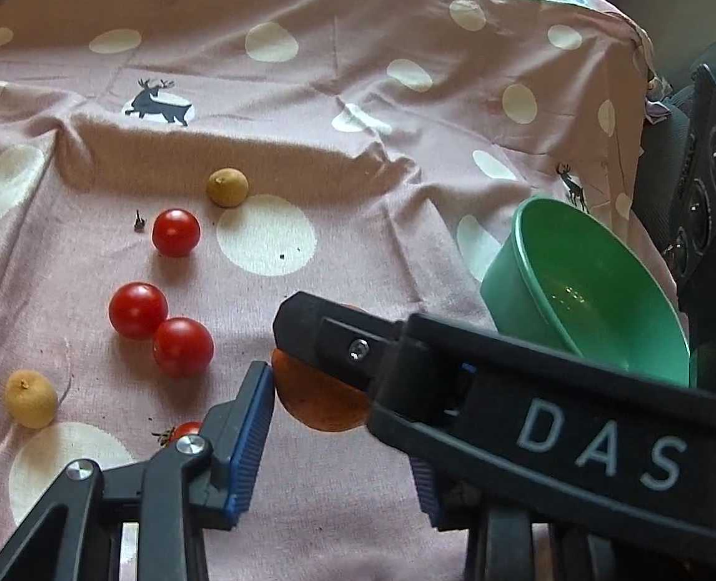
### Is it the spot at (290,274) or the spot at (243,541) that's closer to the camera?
The spot at (243,541).

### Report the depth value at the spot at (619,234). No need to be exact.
Close to 562mm.

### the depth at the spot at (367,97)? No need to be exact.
395mm or so.

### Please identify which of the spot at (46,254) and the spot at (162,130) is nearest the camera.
Pretty sure it's the spot at (46,254).

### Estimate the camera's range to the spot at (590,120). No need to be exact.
That's 519mm.

